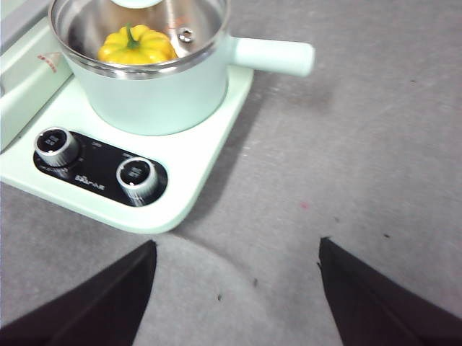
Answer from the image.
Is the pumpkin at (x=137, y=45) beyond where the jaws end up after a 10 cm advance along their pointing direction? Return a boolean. true
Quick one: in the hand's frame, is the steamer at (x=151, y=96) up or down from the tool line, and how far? Move 3.1 cm up.
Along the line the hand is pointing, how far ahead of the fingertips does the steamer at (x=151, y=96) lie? Still 18.1 cm.
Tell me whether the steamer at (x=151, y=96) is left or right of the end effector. left
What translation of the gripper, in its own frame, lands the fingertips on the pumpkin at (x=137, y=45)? Move the gripper 9.8 cm to the left, 7.2 cm up and 24.0 cm forward.
